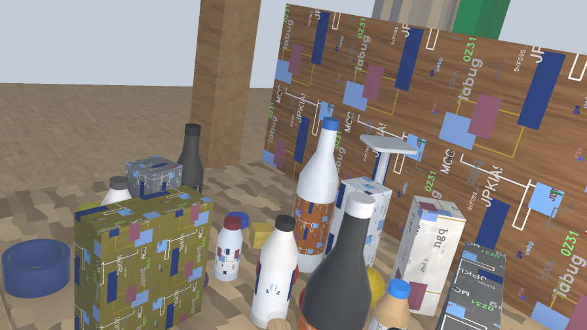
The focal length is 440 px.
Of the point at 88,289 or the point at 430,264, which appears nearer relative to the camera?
the point at 88,289

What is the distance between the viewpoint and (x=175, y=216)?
1.918ft

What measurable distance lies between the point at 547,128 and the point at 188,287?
67.4cm

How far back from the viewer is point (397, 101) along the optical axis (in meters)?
1.01

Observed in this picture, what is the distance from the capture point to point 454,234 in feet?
2.41

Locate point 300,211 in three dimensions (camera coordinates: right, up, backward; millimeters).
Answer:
(13, -87, -821)

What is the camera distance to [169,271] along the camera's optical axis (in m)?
0.61

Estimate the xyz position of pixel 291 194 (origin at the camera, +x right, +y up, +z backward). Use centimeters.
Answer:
(-0.6, -8.2, -119.9)

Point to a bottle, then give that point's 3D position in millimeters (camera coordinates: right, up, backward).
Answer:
(228,249), at (-112, -148, -763)

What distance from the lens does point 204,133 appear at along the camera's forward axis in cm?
207.7

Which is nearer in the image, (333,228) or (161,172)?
(161,172)

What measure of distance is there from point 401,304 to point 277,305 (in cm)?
18.9

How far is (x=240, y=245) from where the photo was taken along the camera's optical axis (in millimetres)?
776

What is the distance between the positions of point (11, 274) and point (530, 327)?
885mm

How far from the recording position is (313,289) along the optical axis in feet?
1.59

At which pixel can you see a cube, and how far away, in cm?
(259, 234), 89.5 cm

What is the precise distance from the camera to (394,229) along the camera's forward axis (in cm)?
105.8

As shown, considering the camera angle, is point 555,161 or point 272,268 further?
point 555,161

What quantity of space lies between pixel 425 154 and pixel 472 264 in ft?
1.39
